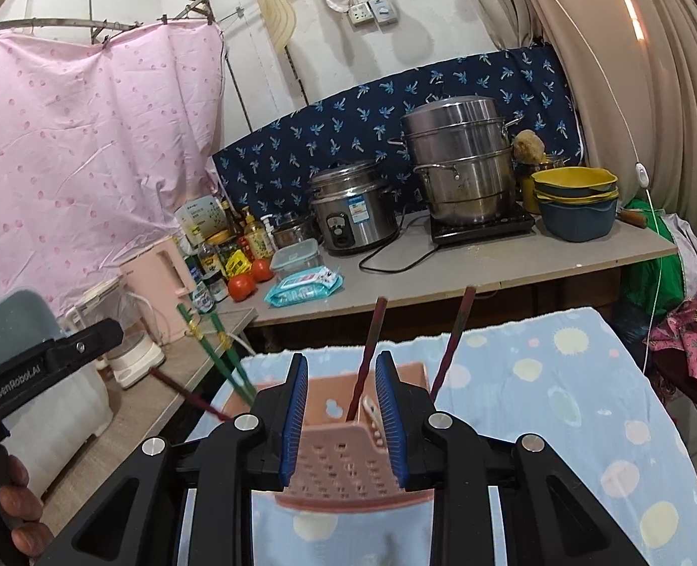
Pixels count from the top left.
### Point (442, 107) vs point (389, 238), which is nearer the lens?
point (442, 107)

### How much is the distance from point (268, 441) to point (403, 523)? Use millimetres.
about 264 mm

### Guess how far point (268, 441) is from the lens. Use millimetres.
about 73 mm

